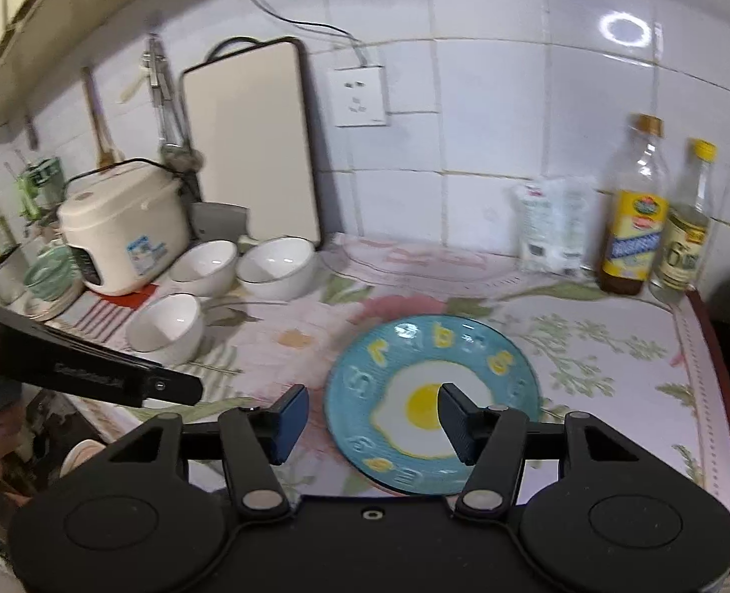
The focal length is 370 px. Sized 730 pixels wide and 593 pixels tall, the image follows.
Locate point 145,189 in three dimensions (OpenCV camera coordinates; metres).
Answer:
(-0.407, -0.202, 0.588)

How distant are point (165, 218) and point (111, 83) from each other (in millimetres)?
424

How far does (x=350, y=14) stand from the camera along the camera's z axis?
42.2 cm

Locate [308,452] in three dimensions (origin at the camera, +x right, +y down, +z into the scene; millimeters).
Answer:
(-57, 155, 347)

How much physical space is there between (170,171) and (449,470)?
27.33 inches

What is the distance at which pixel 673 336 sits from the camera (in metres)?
0.38

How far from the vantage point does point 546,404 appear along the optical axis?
0.35 m

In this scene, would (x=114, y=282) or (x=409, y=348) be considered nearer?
(x=409, y=348)

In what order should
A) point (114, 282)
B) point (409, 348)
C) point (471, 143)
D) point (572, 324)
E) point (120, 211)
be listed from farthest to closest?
point (114, 282) → point (120, 211) → point (471, 143) → point (572, 324) → point (409, 348)

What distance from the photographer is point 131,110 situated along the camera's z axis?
26.20 inches

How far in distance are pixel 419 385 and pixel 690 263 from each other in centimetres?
43.1

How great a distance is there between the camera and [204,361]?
470mm

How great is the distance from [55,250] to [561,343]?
3.493 ft

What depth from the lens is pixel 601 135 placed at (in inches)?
15.69

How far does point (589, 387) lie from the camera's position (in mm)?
354

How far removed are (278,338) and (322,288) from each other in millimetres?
113

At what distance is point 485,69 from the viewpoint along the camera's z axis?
1.356 ft

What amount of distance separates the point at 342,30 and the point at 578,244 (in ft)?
1.51

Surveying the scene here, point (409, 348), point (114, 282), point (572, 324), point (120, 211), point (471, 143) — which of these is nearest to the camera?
point (409, 348)

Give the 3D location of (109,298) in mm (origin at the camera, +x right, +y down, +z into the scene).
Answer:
(-533, -1, 647)

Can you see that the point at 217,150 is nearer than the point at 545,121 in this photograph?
No

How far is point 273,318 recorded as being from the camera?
0.52 m

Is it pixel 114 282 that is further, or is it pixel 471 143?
pixel 114 282
